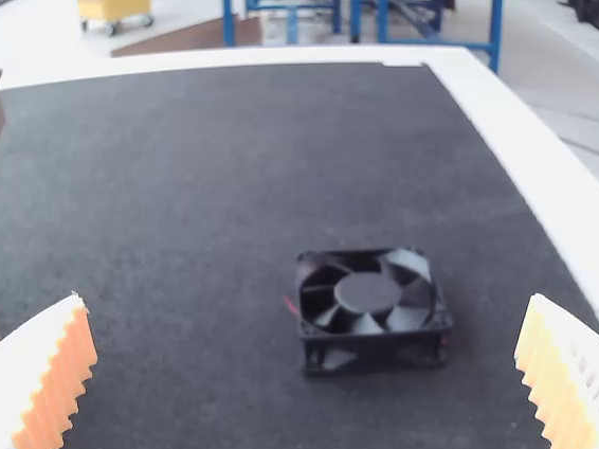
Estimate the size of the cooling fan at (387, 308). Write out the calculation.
Real size ≈ 9.2 cm
Edges: (298, 314), (444, 305)
Size in pixels = √((444 − 298)² + (314 − 305)²) = 146 px
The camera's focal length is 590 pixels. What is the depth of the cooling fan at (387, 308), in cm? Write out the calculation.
Depth = focal length × real size / size in pixels = 590 × 9.2 / 146 = 37.2 cm
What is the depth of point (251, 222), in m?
0.509
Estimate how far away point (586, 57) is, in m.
4.370
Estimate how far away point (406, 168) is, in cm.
59.8
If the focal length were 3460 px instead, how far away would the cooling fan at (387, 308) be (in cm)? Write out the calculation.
Depth = focal length × real size / size in pixels = 3460 × 9.2 / 146 = 218.0 cm
